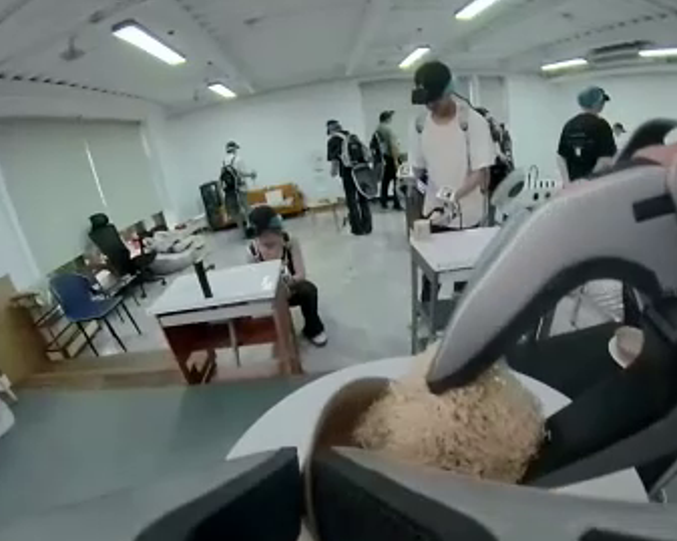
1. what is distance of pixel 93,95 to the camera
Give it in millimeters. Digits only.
3262
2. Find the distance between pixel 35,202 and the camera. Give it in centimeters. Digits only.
229.0
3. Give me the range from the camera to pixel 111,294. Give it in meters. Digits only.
2.943
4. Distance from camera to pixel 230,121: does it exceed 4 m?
yes
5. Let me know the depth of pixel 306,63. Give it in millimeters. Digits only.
4721
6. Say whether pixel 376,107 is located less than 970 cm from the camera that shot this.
yes
